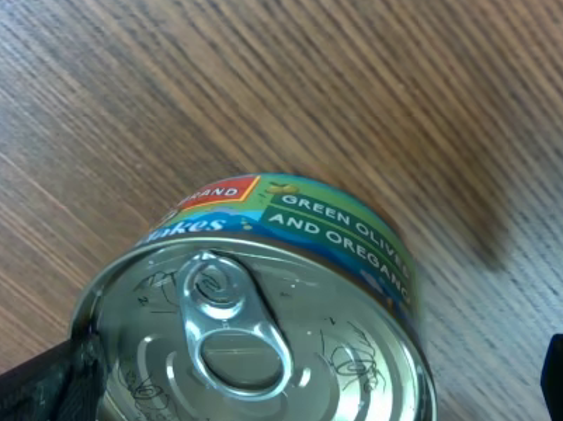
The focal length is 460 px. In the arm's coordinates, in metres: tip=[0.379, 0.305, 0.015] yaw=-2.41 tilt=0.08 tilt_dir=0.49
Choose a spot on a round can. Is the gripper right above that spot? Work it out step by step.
Round can: at (249, 315)
Going straight down, the gripper lands at: (323, 355)
Offset right in the picture ≈ -0.015 m
Offset up in the picture ≈ 0.011 m
Picture right, in the arm's axes = (cos(yaw), sin(yaw)) = (cos(-2.41), sin(-2.41)) = (-0.744, -0.668)
Picture up, in the arm's axes = (-sin(yaw), cos(yaw)) = (0.668, -0.744)
Move = offset right × picture right + offset up × picture up = -0.015 × (-0.744, -0.668) + 0.011 × (0.668, -0.744) = (0.019, 0.002) m
Goal = tip + move = (0.379, 0.305) + (0.019, 0.002) = (0.398, 0.307) m
Distance to move = √(0.019² + 0.002²) = 0.019 m
Lined up (within 0.02 m)? 0.019 < 0.02, so yes
